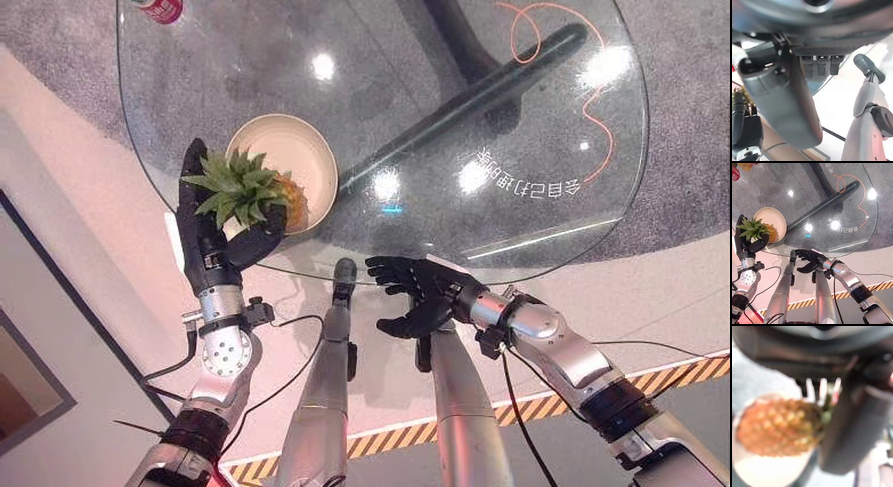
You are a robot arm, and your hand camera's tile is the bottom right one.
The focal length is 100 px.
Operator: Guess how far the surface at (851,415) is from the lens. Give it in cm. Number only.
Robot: 6.0
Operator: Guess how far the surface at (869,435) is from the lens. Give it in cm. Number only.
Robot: 6.0
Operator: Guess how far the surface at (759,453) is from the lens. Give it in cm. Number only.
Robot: 13.8
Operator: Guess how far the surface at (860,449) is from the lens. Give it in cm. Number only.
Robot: 6.6
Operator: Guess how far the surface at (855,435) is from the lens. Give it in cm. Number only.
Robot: 6.2
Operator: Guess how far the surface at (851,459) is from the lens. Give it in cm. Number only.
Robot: 7.3
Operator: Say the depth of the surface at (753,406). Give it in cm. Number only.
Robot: 15.5
